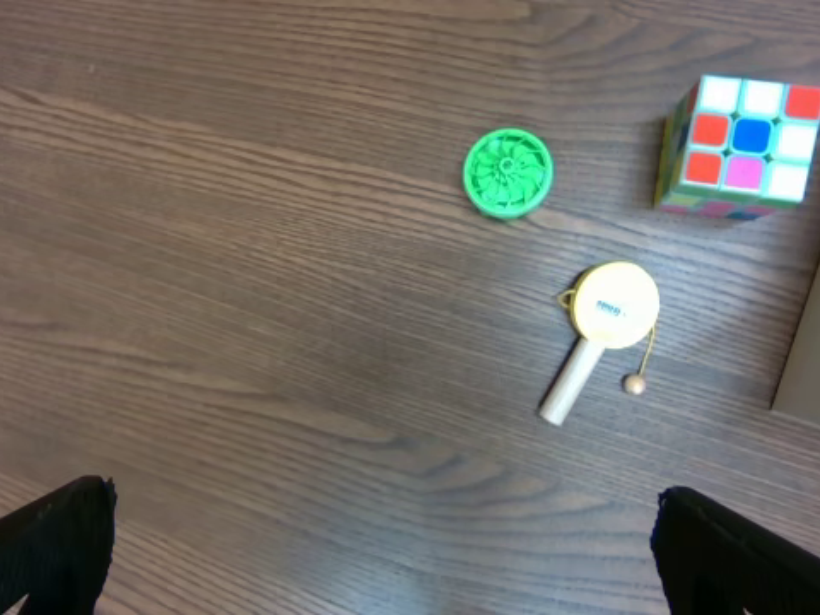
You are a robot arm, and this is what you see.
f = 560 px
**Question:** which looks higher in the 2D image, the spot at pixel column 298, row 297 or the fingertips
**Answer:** The spot at pixel column 298, row 297

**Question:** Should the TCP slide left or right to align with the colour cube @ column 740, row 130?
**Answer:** Right

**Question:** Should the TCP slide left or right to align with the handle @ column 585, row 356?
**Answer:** Right

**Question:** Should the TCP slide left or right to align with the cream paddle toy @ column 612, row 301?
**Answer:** Right

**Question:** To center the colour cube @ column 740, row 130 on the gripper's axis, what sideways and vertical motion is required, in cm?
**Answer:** 17.2 cm right, then 3.2 cm up

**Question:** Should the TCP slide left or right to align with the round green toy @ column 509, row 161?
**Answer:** Right

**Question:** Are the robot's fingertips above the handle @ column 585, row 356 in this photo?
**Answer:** No

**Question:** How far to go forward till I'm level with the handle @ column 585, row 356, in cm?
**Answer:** 20.5 cm

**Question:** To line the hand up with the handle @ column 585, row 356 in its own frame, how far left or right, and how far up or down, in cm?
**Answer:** 11.3 cm right, then 9.3 cm down

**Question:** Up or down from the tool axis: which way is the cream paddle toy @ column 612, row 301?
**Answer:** Down

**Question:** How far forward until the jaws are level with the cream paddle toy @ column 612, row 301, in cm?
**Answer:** 21.5 cm

